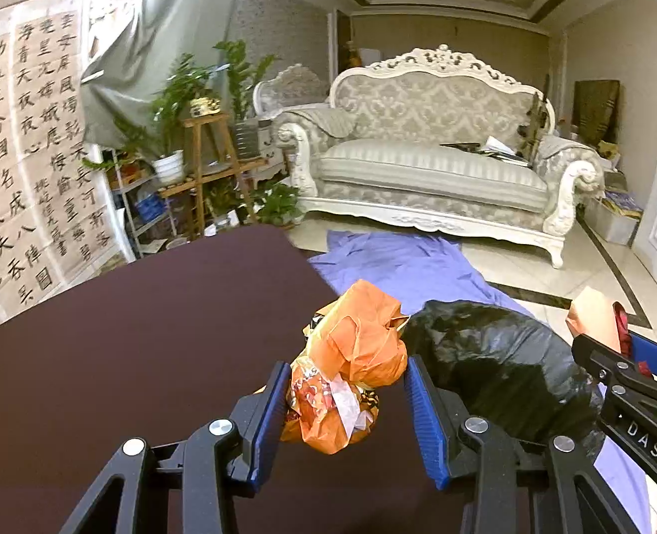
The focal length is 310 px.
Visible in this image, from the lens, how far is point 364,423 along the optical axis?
0.092m

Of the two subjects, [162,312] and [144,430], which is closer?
[144,430]

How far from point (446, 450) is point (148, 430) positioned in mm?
202

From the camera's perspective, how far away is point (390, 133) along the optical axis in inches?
77.70

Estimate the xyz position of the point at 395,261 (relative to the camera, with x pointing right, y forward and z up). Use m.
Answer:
(0.327, 1.469, 0.027)

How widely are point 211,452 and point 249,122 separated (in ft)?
5.151

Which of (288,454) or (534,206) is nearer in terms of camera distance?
(288,454)

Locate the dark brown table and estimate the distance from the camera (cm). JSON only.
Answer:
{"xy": [118, 356], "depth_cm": 22.7}

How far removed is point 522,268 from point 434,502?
5.209ft

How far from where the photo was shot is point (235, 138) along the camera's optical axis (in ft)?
4.435

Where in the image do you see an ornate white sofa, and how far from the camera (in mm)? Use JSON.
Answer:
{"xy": [433, 155], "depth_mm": 1457}

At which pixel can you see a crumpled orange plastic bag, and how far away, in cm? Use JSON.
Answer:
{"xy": [353, 350], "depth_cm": 9.8}

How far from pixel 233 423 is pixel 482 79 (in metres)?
2.369

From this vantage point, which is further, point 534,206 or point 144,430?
point 534,206

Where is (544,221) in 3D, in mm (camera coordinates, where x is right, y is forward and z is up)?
(1129, 1313, 265)

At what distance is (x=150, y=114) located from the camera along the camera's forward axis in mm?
1095

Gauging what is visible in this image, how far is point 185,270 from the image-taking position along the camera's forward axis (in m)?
0.346

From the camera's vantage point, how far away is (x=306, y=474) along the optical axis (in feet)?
0.479

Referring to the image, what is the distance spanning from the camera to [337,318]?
104 mm

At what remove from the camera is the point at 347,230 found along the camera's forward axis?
70.22 inches
